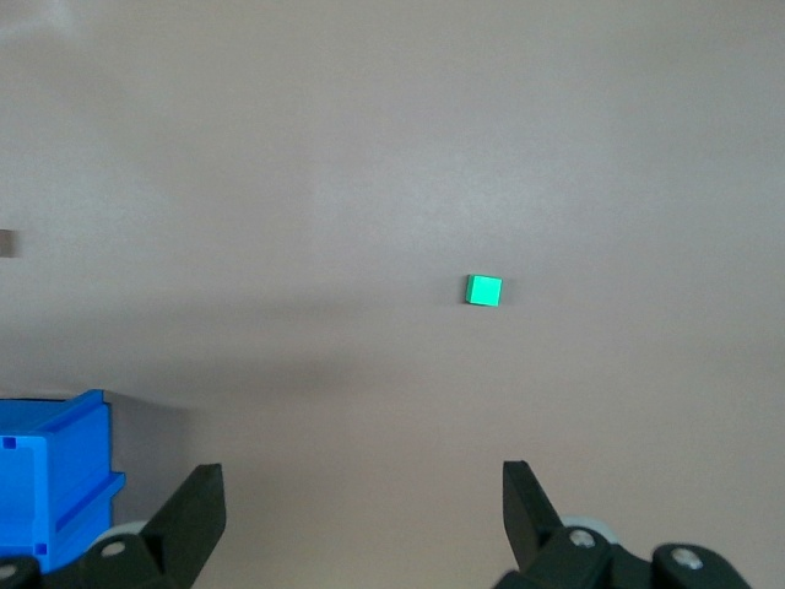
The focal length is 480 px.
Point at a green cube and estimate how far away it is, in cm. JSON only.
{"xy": [483, 288], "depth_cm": 59.4}
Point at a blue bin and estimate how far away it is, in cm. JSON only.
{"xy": [58, 481], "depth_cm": 51.5}
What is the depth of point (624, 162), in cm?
61.1
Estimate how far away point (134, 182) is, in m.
0.604
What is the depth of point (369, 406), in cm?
64.5
